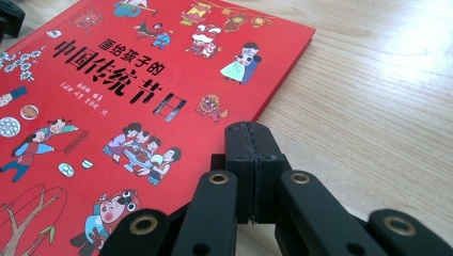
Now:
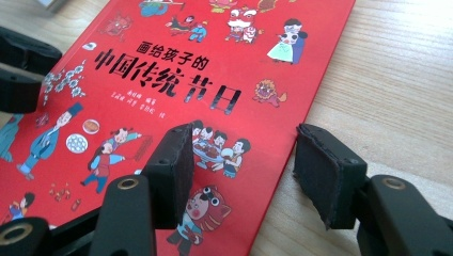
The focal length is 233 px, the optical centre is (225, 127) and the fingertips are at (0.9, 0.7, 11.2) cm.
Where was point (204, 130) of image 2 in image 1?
[141, 133]
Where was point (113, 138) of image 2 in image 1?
[49, 127]
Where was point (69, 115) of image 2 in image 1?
[11, 97]
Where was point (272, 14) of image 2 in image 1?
[235, 35]
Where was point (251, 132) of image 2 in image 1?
[185, 143]
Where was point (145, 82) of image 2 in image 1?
[98, 78]
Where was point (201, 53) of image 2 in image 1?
[159, 60]
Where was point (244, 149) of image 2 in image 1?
[174, 158]
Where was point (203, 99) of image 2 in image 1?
[148, 103]
